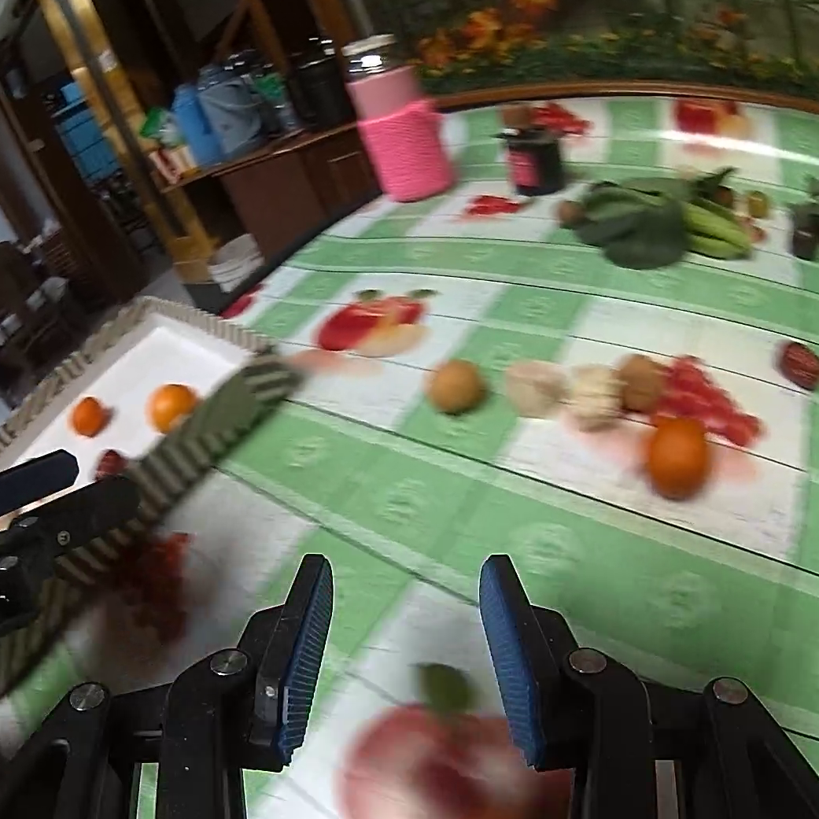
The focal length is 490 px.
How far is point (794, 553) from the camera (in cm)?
13.7
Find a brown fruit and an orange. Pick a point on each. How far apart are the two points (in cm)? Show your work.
Brown fruit: at (457, 387), depth ~ 22.7 cm
Orange: at (168, 404), depth ~ 27.0 cm
Offset across the image ~ 16.7 cm
Depth offset = 27.0 - 22.7 = 4.3 cm
Straight-line distance = sqrt(offset across the image**2 + depth offset**2) = sqrt(16.7**2 + 4.3**2) = 17.2 cm
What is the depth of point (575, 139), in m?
0.45
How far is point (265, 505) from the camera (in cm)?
23.9
